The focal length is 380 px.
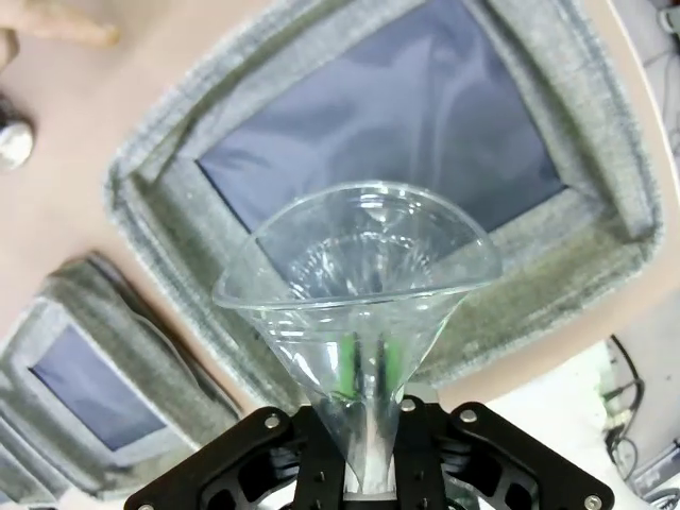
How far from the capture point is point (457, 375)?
219 millimetres

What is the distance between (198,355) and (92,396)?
0.599ft

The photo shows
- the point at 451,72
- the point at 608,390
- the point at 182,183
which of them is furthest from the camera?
the point at 608,390

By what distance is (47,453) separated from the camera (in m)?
0.355

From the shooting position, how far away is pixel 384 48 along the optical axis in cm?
21.7

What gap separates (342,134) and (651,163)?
190mm

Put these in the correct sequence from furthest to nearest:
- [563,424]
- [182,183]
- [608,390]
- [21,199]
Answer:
[608,390], [563,424], [21,199], [182,183]

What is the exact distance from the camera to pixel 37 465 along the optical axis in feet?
1.274

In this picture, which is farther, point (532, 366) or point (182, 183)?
point (532, 366)

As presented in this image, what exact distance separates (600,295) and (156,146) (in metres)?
0.270

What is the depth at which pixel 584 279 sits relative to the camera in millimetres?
206

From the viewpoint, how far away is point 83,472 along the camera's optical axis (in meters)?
0.385

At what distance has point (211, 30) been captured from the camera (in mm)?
223

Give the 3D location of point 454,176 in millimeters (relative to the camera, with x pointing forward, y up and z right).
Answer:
(248, 58, 78)

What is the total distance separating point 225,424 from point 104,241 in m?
0.197

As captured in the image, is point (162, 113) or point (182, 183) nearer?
point (162, 113)

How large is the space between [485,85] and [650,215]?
131 millimetres

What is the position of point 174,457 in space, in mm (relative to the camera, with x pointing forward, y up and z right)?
(383, -221, -186)

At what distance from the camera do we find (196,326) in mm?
233

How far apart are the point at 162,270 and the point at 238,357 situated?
75mm

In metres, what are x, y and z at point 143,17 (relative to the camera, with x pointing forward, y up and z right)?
(0.219, 0.181, -0.141)

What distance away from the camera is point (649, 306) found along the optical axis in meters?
0.280

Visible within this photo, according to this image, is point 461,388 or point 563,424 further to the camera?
point 563,424
